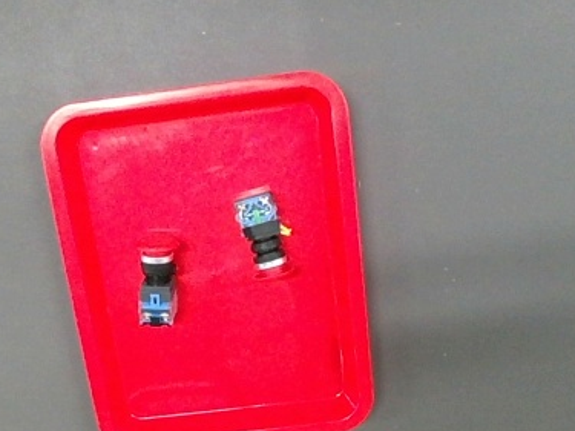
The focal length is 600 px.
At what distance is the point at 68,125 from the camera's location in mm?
509

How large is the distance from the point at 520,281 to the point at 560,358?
0.091 m

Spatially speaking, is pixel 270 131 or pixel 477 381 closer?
pixel 270 131

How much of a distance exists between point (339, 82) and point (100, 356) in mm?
334

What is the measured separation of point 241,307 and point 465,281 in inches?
8.42

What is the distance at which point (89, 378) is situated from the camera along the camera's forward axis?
54.2 centimetres

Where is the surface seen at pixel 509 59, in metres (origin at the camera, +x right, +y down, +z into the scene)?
(0.193, -0.135, 0.544)

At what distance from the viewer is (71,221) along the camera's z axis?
20.43 inches

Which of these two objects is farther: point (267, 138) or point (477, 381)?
point (477, 381)

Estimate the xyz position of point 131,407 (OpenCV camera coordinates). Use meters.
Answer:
(-0.156, 0.190, 0.568)

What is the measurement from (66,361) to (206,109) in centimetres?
27.9

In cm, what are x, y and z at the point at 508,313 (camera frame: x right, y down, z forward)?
(21.2, 9.5, 57.8)

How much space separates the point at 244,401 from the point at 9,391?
23.6 cm

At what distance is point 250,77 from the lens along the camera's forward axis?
534mm

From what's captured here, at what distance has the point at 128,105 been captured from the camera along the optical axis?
1.676 feet

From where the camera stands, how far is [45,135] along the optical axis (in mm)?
506

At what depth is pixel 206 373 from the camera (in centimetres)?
56.9

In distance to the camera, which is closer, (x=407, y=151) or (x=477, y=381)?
(x=407, y=151)

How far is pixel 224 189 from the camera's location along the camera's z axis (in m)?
0.545

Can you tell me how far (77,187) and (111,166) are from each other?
3.6cm

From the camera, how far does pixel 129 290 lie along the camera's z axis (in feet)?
1.814
